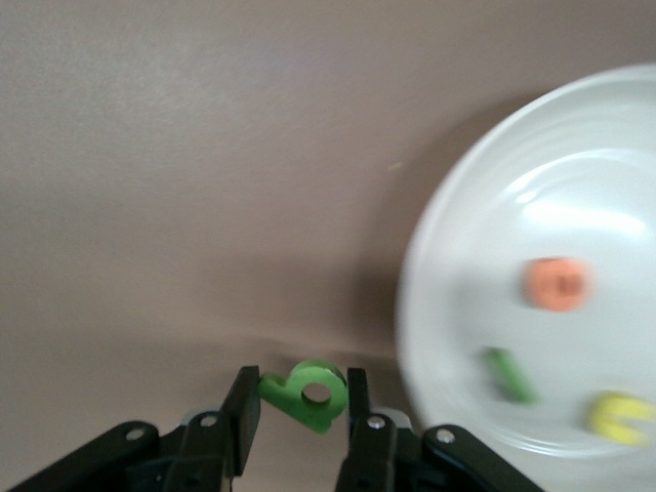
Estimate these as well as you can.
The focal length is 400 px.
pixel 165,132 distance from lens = 17.5 cm
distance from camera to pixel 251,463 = 19.7 cm
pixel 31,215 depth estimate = 17.7 cm
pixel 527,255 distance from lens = 18.3 cm
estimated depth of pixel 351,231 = 18.4 cm
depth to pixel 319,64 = 17.5 cm
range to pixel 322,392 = 16.0 cm
